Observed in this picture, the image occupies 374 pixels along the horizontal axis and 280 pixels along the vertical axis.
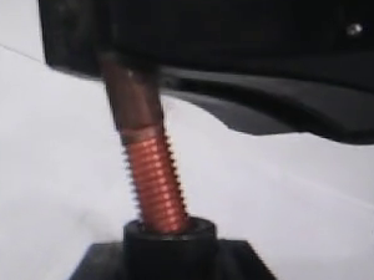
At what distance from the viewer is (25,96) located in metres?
0.662

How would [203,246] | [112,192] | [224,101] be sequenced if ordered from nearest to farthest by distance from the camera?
[203,246]
[224,101]
[112,192]

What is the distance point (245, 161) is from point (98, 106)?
175mm

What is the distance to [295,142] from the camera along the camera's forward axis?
2.184 feet

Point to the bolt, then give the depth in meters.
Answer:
[142, 154], 0.113 meters

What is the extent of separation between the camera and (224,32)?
122 millimetres

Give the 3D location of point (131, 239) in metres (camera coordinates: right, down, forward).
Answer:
(-0.010, 0.017, 0.108)

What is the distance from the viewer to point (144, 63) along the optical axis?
117 mm

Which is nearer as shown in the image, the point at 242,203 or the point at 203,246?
the point at 203,246

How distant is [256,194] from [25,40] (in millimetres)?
319

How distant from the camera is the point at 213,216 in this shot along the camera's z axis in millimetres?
590

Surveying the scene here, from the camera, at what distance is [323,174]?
675 millimetres

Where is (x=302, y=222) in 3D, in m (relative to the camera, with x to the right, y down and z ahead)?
(0.115, 0.082, 0.628)

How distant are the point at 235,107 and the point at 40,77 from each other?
575mm

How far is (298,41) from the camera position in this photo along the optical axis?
128mm

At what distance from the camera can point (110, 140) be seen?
646 mm

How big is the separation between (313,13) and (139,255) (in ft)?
0.207
